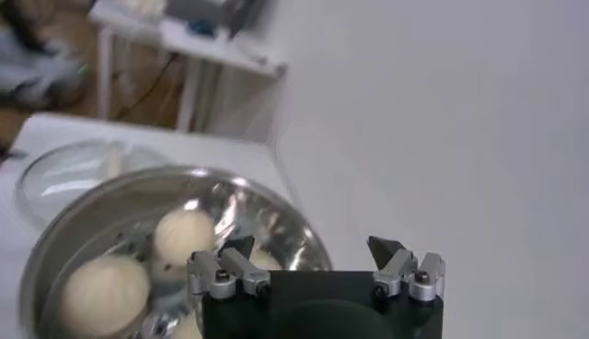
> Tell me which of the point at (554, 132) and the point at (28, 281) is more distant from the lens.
the point at (554, 132)
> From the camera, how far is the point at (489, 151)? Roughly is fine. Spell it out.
thirty-eight centimetres
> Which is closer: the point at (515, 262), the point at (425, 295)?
the point at (425, 295)
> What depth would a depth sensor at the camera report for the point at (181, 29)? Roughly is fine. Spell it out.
eighty-nine centimetres
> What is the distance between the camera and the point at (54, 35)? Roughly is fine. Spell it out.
two hundred twenty-six centimetres
